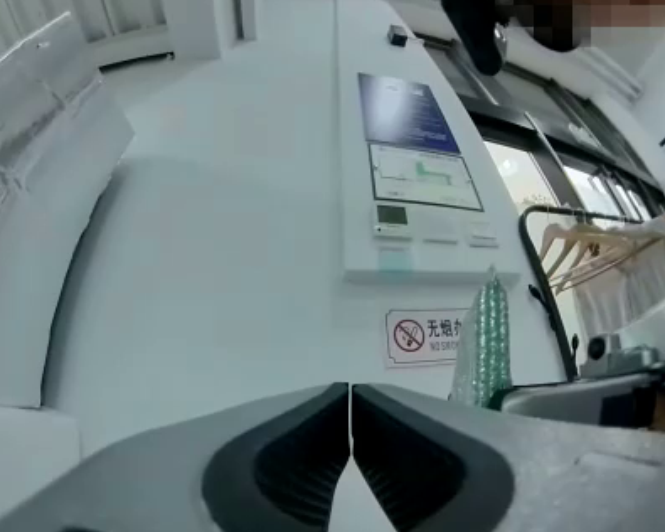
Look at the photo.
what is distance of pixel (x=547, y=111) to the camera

It's about 235.2 cm away.

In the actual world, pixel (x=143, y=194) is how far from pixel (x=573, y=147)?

Roughly 264.6 cm.

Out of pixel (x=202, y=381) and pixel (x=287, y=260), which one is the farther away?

Probably pixel (x=287, y=260).

